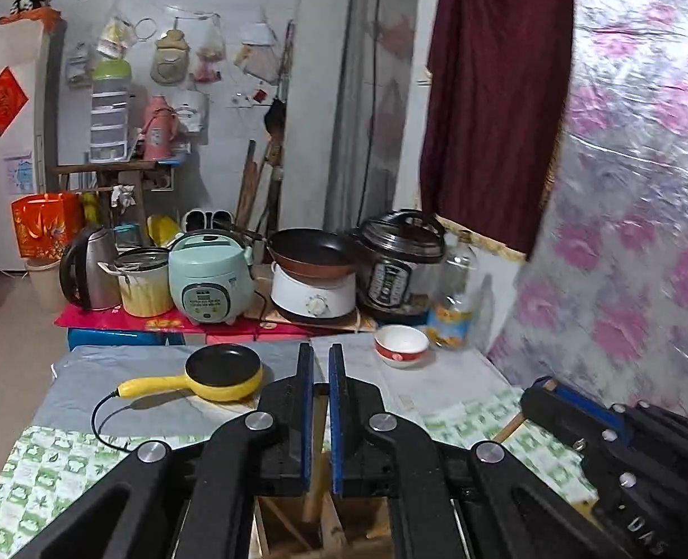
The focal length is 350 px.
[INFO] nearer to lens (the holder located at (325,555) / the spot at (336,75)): the holder located at (325,555)
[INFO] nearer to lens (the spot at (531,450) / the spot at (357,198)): the spot at (531,450)
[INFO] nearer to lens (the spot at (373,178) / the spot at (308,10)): the spot at (308,10)
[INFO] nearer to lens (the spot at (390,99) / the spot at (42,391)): the spot at (42,391)
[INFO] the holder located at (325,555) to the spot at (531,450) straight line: 1.4 ft
